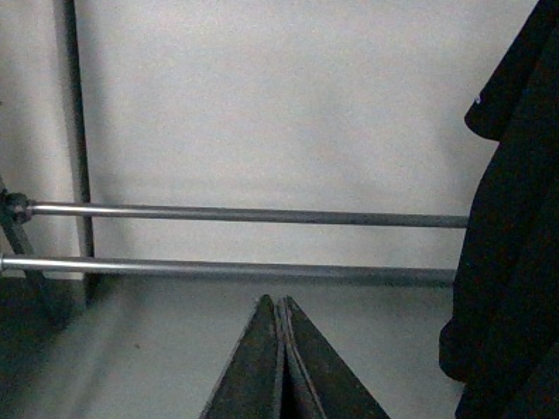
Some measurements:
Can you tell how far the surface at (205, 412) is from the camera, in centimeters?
6.9 centimeters
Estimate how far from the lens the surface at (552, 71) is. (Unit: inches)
28.7 inches
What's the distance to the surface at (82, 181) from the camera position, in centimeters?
139.0 centimeters
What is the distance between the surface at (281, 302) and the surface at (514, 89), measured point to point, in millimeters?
827 millimeters
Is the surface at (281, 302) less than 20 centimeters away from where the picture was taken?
Yes
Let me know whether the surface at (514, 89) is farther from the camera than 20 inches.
Yes
